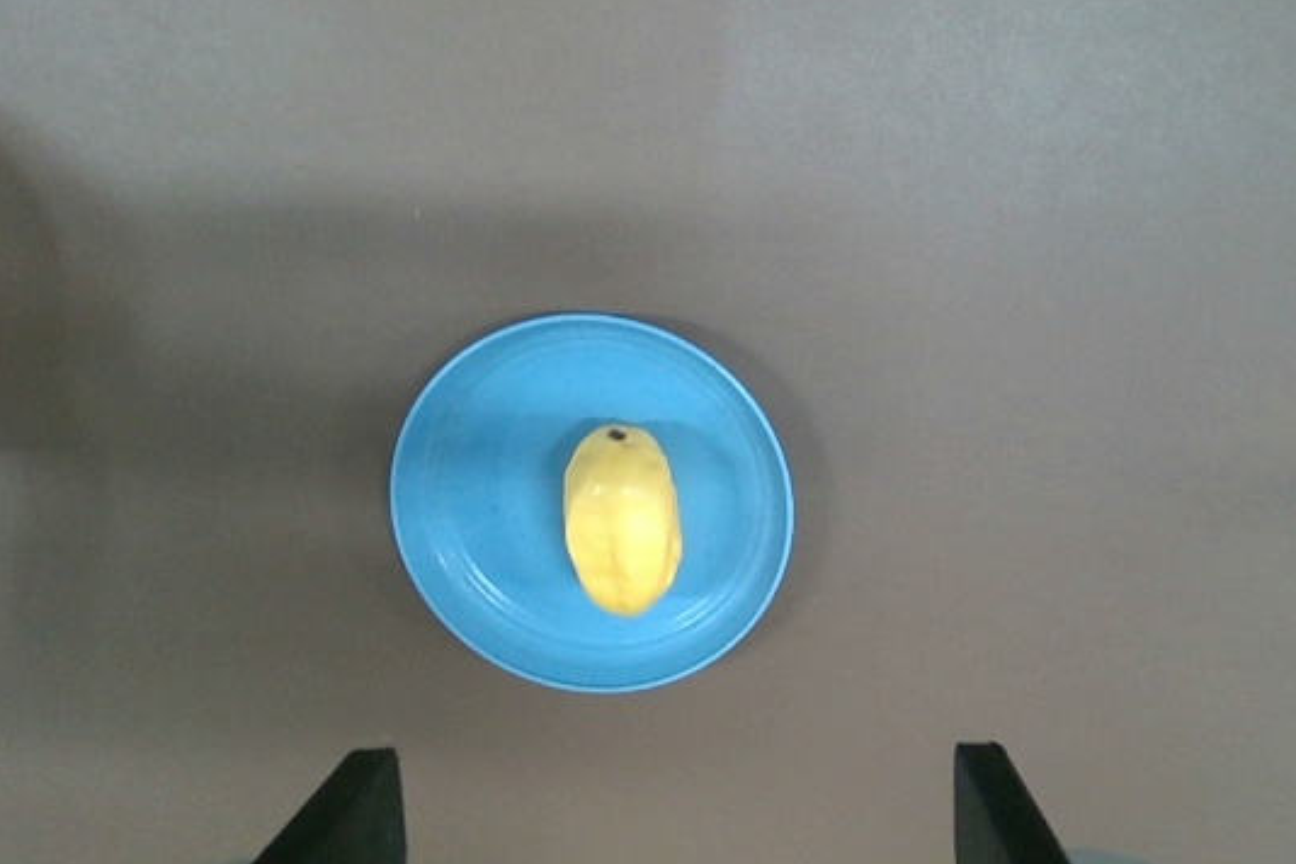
Q: To pick up the potato near (620, 523), how wide is it across? No need to be exact. Write numbers in words.
A: fifty-one millimetres
Q: What's the spatial distance between the plate near (481, 540) and the potato near (620, 523)? No need to be exact. Write numbers in words.
A: one hundred eight millimetres
Q: Quick one: the potato near (620, 523) or the plate near (481, 540), which is farther out from the camera?
A: the plate
Q: The potato near (620, 523), length end to end? No need to be exact. Write numbers in words.
A: eighty-six millimetres
